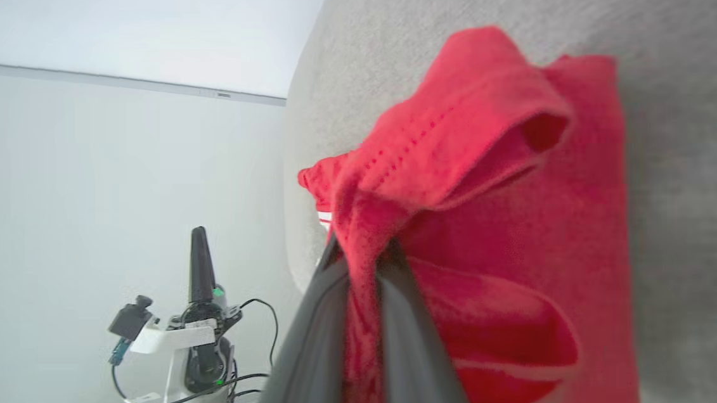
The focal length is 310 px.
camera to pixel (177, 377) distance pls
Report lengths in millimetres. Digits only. 354
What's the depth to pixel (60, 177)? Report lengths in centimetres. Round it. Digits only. 81
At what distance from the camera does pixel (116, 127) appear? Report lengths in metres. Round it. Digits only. 0.87
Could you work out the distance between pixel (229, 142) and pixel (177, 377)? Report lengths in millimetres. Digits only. 845
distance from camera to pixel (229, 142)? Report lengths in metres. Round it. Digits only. 1.06
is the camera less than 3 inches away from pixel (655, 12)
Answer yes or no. no
